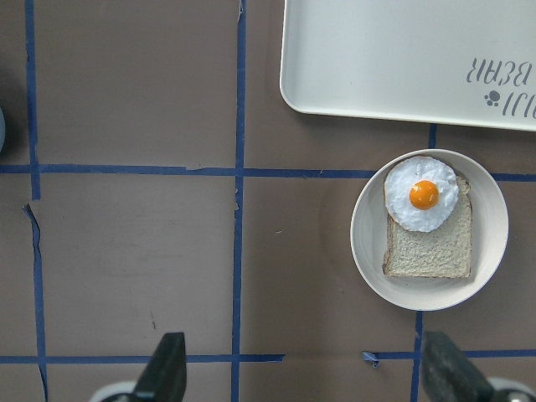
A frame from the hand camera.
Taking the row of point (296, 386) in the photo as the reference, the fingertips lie above it.
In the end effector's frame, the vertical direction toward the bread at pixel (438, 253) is down.
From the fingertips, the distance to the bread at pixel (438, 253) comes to 38 cm.
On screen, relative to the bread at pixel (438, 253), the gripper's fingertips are lower.
